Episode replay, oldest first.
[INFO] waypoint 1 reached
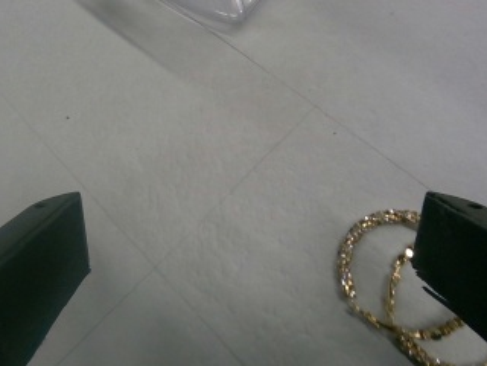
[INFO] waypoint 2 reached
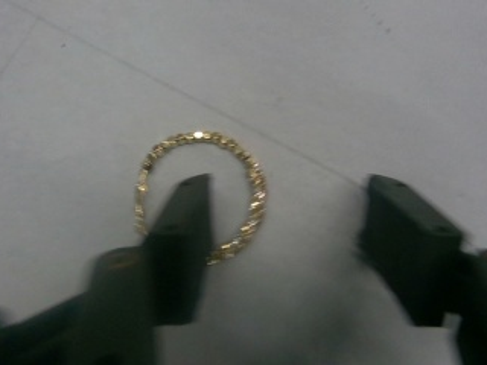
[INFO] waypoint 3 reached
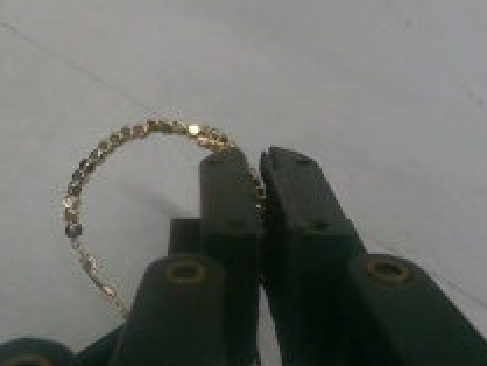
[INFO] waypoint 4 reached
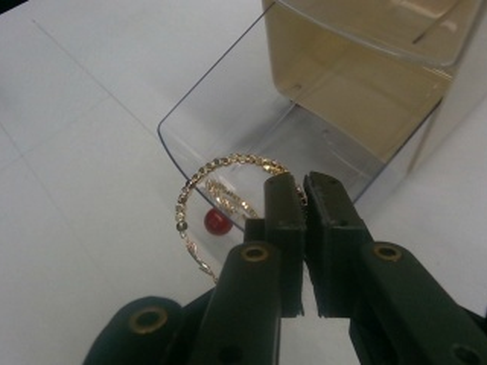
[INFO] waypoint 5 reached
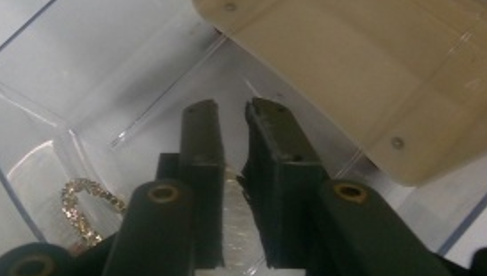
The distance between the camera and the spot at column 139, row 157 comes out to 16.3cm.
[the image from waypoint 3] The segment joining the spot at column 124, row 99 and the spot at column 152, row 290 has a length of 11.0cm.
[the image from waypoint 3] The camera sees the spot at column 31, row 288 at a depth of 15.2cm.
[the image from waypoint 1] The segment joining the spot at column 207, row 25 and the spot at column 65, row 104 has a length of 7.7cm.
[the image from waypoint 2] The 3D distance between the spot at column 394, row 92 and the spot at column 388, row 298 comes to 6.9cm.
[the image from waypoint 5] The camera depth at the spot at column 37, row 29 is 17.9cm.
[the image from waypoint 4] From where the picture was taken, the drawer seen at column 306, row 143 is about 24.7cm away.
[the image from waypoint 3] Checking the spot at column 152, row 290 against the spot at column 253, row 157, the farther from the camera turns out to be the spot at column 253, row 157.
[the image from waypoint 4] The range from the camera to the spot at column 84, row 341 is 20.7cm.
